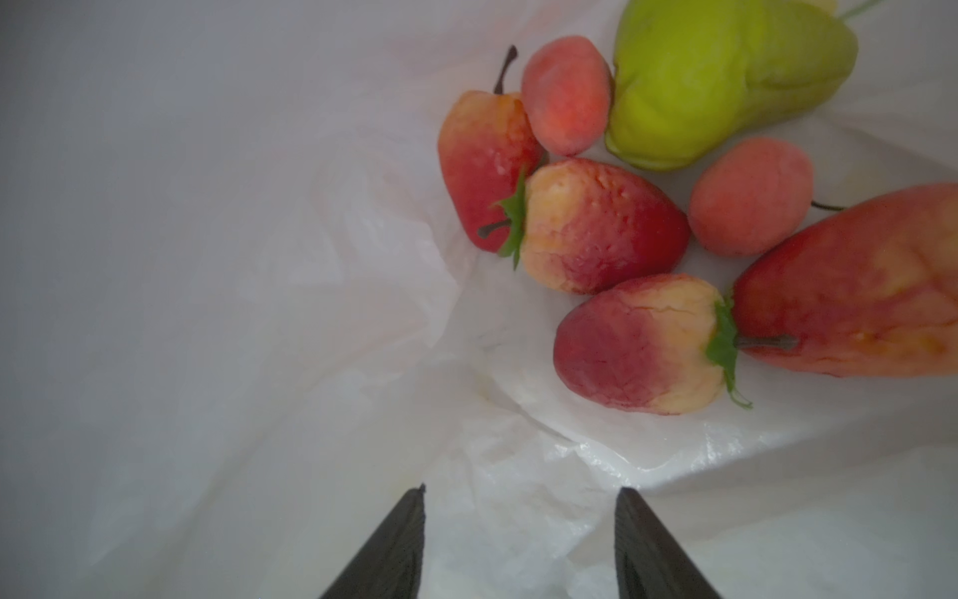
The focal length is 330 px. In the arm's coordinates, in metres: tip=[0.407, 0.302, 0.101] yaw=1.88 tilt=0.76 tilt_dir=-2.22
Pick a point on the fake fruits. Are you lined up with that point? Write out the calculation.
Fake fruits: at (597, 229)
Where the gripper would land, going straight down: (572, 438)
Gap right in the picture ≈ 0.025 m
Gap up in the picture ≈ 0.081 m
Picture right, in the arm's axes = (cos(yaw), sin(yaw)) = (cos(1.88), sin(1.88)) = (-0.304, 0.953)
Picture up, in the arm's axes = (-sin(yaw), cos(yaw)) = (-0.953, -0.304)
Move = gap right × picture right + gap up × picture up = 0.025 × (-0.304, 0.953) + 0.081 × (-0.953, -0.304) = (-0.085, -0.001) m
Goal = tip + move = (0.407, 0.302) + (-0.085, -0.001) = (0.322, 0.301) m
Distance to move = √((-0.085)² + (-0.001)²) = 0.085 m
Lined up (within 0.02 m)? 0.085 ≥ 0.02, so no
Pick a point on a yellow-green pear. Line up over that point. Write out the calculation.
Yellow-green pear: at (721, 78)
Where the gripper would land, going straight down: (572, 438)
Gap right in the picture ≈ 0.066 m
Gap up in the picture ≈ 0.115 m
Picture right, in the arm's axes = (cos(yaw), sin(yaw)) = (cos(1.88), sin(1.88)) = (-0.304, 0.953)
Picture up, in the arm's axes = (-sin(yaw), cos(yaw)) = (-0.953, -0.304)
Move = gap right × picture right + gap up × picture up = 0.066 × (-0.304, 0.953) + 0.115 × (-0.953, -0.304) = (-0.130, 0.028) m
Goal = tip + move = (0.407, 0.302) + (-0.130, 0.028) = (0.277, 0.330) m
Distance to move = √((-0.130)² + 0.028²) = 0.133 m
Already lined up (within 0.02 m)? 0.133 ≥ 0.02, so no
